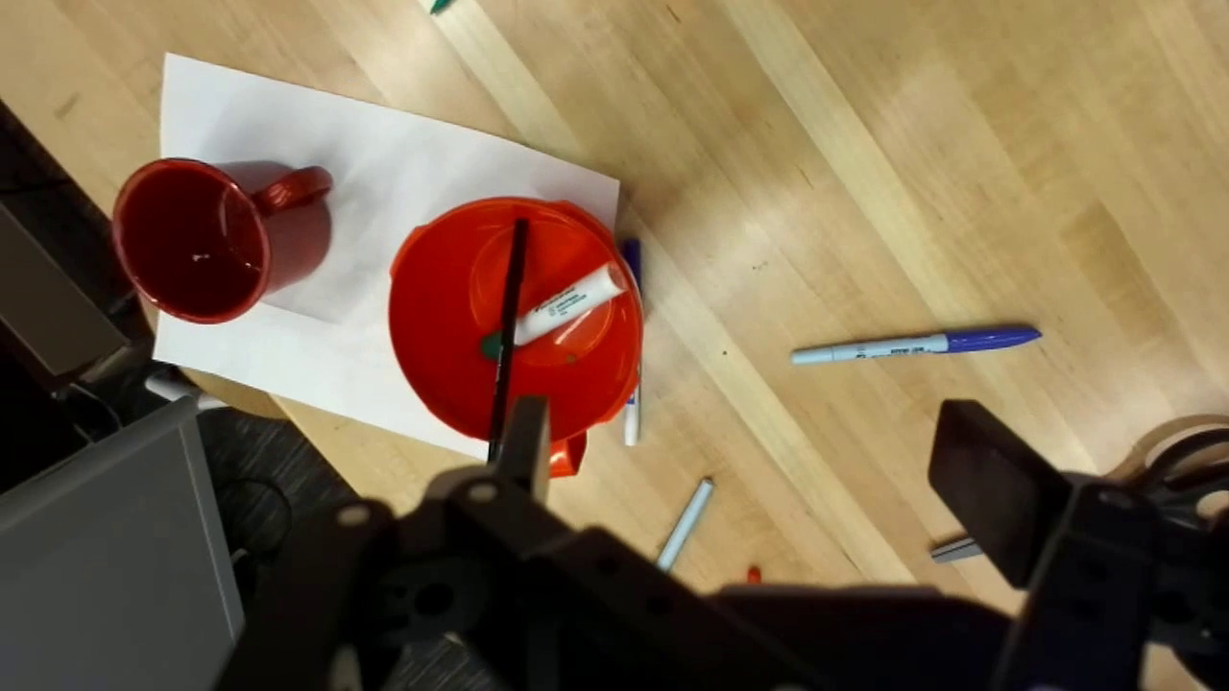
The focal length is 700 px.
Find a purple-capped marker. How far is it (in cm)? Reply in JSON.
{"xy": [892, 346], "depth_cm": 42.2}
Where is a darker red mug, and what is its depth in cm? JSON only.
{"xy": [192, 241], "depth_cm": 44.6}
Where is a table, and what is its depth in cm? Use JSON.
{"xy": [729, 192], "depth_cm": 41.8}
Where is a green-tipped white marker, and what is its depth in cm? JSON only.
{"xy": [572, 305], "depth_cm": 39.1}
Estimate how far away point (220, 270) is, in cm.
46.1
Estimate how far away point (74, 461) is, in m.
1.113
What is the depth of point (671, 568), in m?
0.501
